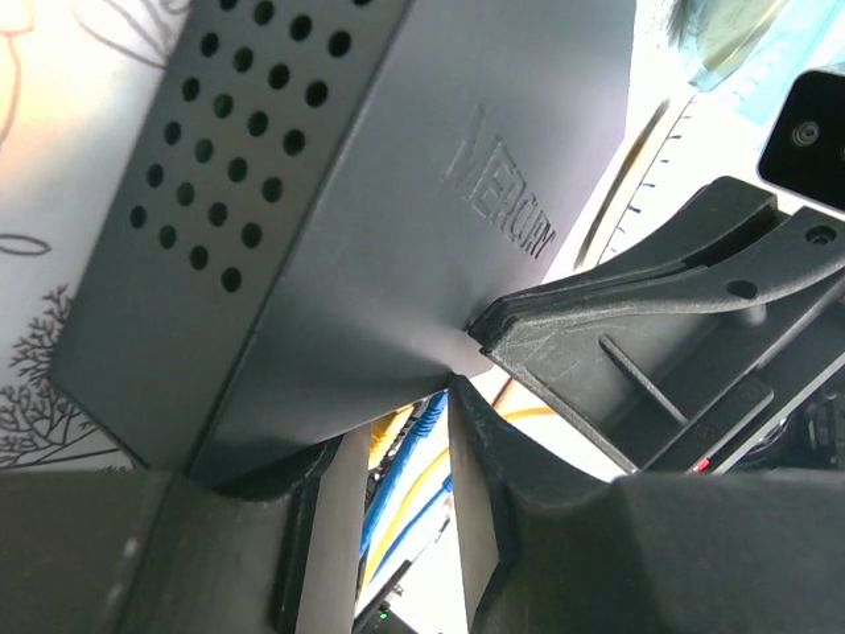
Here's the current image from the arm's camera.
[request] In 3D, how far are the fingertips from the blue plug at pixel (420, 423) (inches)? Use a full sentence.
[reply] Right now, the blue plug at pixel (420, 423) is 1.7 in from the gripper tips.
